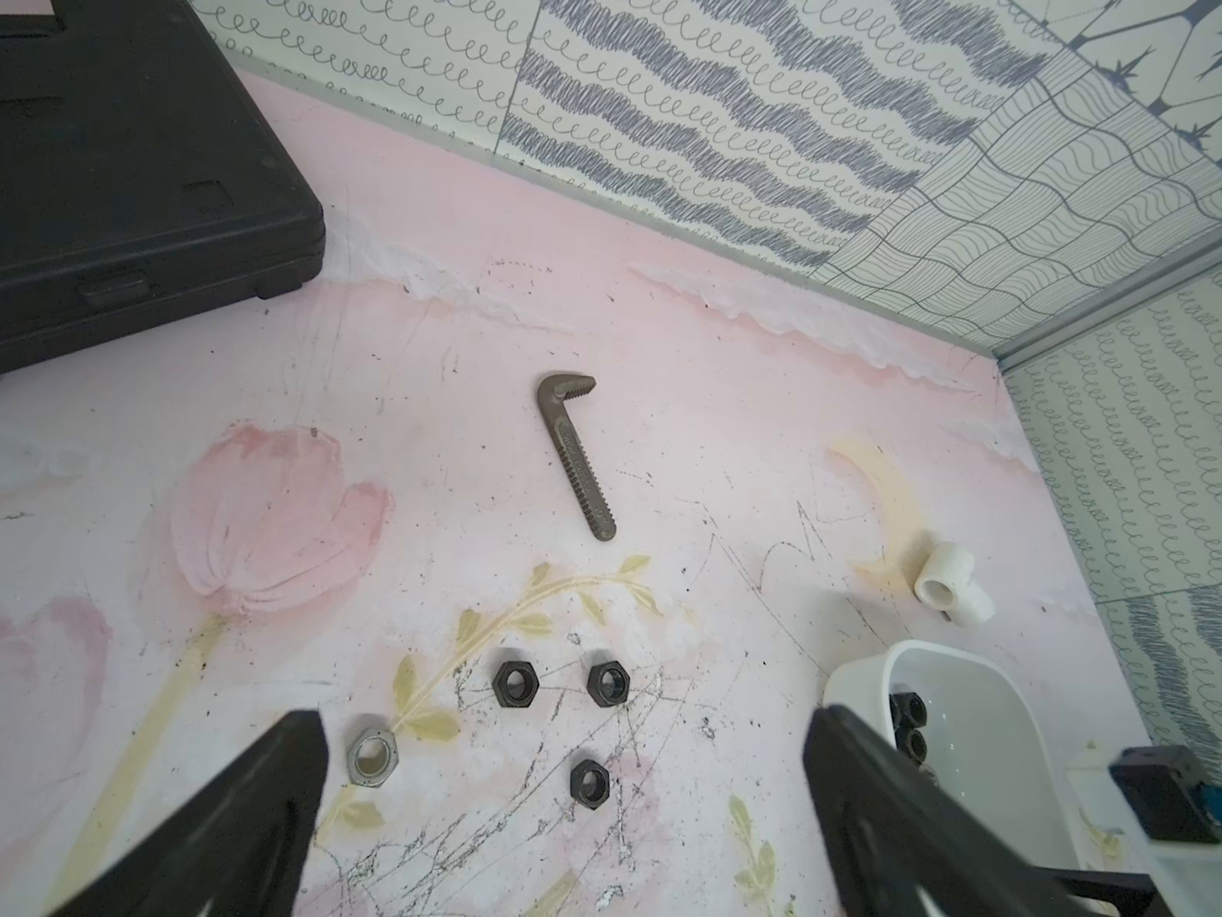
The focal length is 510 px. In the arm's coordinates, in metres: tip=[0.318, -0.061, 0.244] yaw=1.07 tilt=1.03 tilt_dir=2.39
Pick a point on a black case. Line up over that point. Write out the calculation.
Black case: at (42, 199)
Spot straight below the gripper: (406, 753)
Gap right in the image ~ -0.233 m
Gap up in the image ~ 0.241 m
Image right, in the arm's axes = (cos(yaw), sin(yaw)) = (cos(1.07), sin(1.07)) = (0.480, 0.877)
Image up, in the arm's axes = (-sin(yaw), cos(yaw)) = (-0.877, 0.480)
Move = gap right * image right + gap up * image up = -0.233 * (0.480, 0.877) + 0.241 * (-0.877, 0.480) = (-0.323, -0.089) m
New position = tip + move = (0.318, -0.061) + (-0.323, -0.089) = (-0.005, -0.150) m
Distance to move = sqrt((-0.323)**2 + (-0.089)**2) = 0.335 m
Lined up before the move (within 0.02 m)? 0.335 >= 0.02, so no
